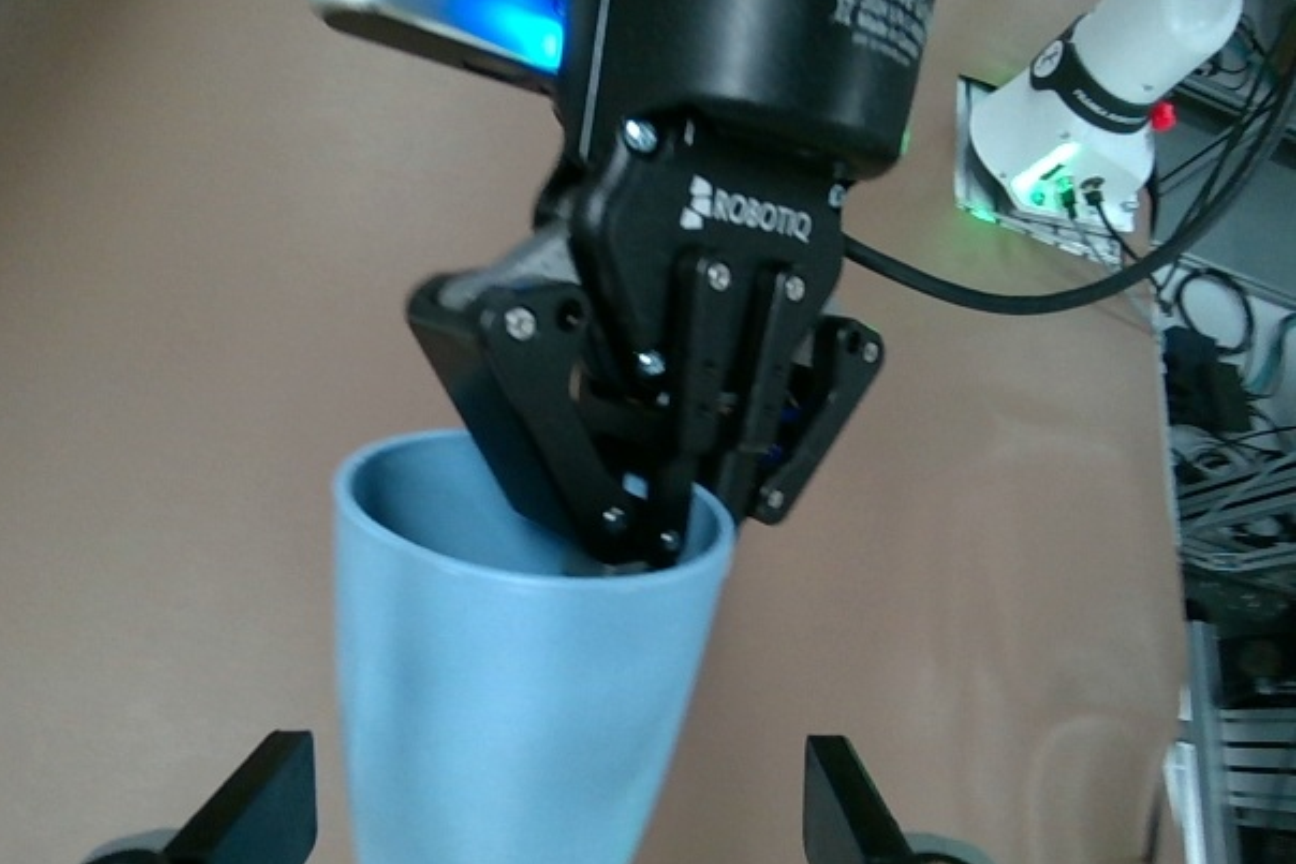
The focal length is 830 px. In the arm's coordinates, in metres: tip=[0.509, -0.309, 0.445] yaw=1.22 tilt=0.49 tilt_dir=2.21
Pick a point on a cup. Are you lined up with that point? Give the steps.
Cup: at (513, 708)
Spot straight below the gripper: (564, 750)
Gap right in the picture ≈ -0.012 m
Gap up in the picture ≈ 0.009 m
Picture right, in the arm's axes = (cos(yaw), sin(yaw)) = (cos(1.22), sin(1.22)) = (0.344, 0.939)
Picture up, in the arm's axes = (-sin(yaw), cos(yaw)) = (-0.939, 0.344)
Move = gap right × picture right + gap up × picture up = -0.012 × (0.344, 0.939) + 0.009 × (-0.939, 0.344) = (-0.013, -0.008) m
New position = tip + move = (0.509, -0.309) + (-0.013, -0.008) = (0.496, -0.317) m
Distance to move = √((-0.013)² + (-0.008)²) = 0.015 m
Lined up (within 0.02 m)? 0.015 < 0.02, so yes
